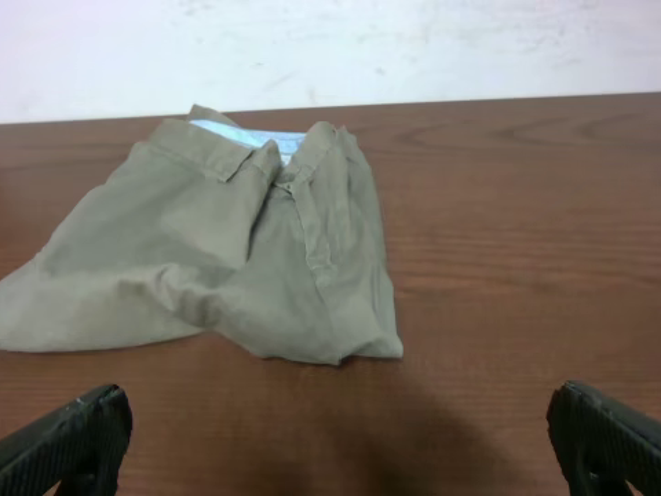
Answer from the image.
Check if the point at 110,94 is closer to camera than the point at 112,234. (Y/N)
N.
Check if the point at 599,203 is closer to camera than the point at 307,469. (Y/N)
N.
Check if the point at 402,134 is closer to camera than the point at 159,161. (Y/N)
N.
